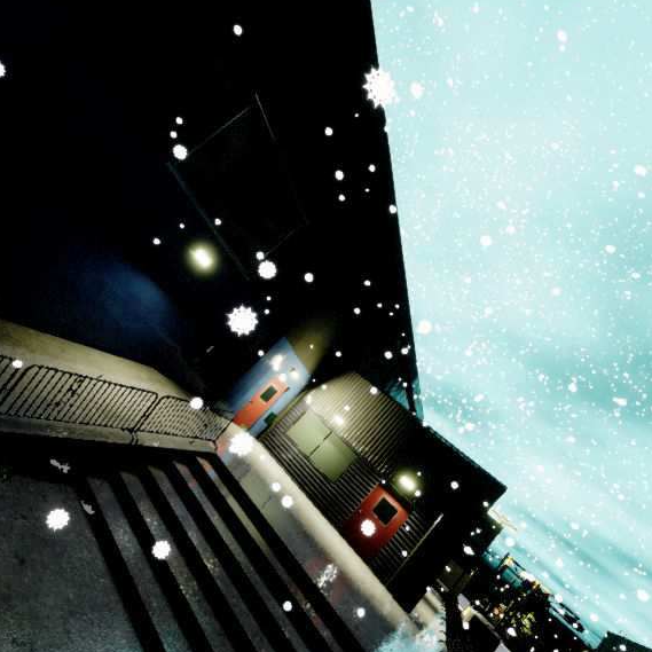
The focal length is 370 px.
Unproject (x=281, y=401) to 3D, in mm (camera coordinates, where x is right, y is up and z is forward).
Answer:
(-1870, -3249, 15394)

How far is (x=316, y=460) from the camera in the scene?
1455cm

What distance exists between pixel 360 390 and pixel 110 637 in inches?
473

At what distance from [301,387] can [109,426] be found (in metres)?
10.2

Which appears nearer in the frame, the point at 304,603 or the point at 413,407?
the point at 304,603

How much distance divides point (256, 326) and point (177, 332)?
2.79 metres

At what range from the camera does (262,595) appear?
19.2 ft

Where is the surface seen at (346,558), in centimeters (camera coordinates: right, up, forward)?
(62, -684, 1051)

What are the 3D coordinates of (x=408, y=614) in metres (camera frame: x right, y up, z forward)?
(2.58, -9.02, 11.12)

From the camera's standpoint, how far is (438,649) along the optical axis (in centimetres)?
1053

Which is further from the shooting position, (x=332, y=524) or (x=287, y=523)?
(x=332, y=524)

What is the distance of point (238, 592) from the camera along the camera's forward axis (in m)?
5.86

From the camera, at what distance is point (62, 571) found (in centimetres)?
450

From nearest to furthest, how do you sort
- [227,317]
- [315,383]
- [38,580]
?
[38,580] < [227,317] < [315,383]

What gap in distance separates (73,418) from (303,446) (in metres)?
10.1

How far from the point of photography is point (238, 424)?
46.9 ft

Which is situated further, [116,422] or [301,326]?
[301,326]

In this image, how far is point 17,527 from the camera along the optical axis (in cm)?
450

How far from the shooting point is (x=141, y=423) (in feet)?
21.9

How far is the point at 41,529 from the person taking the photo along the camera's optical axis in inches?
188

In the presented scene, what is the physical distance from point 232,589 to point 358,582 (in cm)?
480

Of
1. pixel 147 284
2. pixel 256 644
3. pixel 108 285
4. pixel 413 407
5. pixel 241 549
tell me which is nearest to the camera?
pixel 256 644

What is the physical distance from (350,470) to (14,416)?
1108 cm
